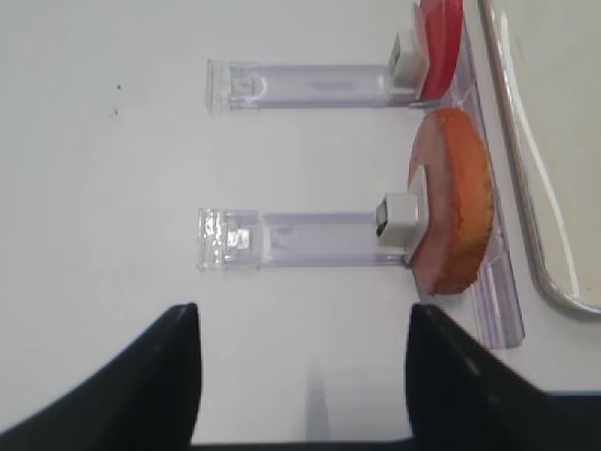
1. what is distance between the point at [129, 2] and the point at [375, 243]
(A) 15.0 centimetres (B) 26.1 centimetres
B
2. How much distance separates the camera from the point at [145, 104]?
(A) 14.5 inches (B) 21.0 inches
A
